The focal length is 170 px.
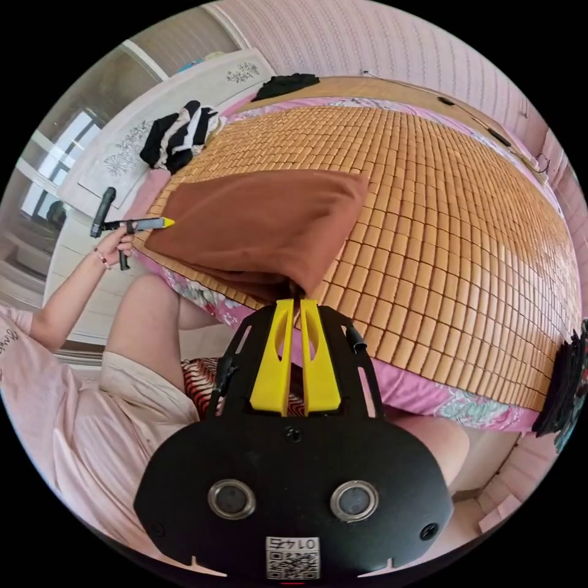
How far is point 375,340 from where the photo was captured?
221 millimetres

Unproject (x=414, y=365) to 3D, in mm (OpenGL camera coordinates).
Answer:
(167, -91, -198)

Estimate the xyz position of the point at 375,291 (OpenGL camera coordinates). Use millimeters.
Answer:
(117, 13, -235)

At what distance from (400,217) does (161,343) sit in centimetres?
56.7

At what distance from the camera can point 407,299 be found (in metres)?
0.22

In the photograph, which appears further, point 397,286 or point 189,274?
point 189,274

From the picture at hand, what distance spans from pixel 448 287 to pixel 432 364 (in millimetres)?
117

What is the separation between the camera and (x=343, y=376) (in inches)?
2.67

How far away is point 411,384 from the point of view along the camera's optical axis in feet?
0.67

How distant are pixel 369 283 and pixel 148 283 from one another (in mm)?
578

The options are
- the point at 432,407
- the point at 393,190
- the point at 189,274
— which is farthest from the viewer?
the point at 189,274

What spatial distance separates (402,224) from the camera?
0.24 metres

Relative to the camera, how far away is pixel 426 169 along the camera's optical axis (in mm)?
245

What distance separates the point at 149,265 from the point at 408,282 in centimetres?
74.3

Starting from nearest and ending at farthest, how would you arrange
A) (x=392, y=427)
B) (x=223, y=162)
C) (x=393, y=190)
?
1. (x=392, y=427)
2. (x=393, y=190)
3. (x=223, y=162)

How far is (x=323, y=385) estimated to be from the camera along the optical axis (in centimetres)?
6.5

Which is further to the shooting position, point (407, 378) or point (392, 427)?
point (407, 378)

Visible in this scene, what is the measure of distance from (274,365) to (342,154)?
1.566ft

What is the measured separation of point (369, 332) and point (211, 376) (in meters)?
0.36

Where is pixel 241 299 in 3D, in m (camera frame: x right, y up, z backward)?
(-0.102, 0.002, -0.314)

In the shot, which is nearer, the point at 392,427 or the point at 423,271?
the point at 392,427

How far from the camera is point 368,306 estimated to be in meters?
0.23

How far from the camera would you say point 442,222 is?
217 mm
